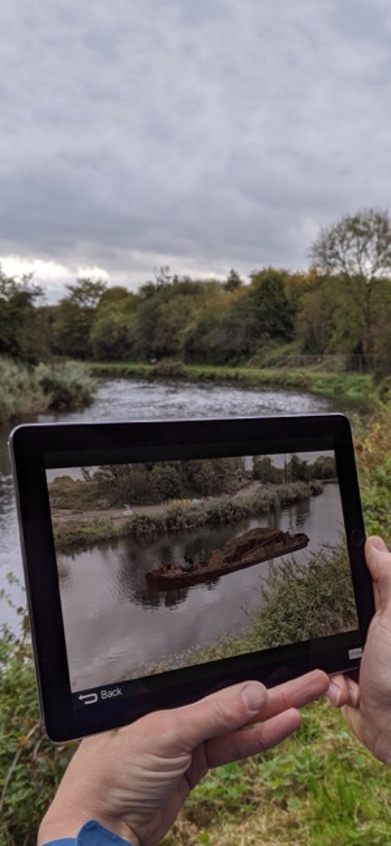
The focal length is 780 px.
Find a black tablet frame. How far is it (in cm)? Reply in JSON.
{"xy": [167, 447], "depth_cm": 54.6}
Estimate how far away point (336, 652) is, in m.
0.589
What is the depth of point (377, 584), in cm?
61.1
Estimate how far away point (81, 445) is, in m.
0.521
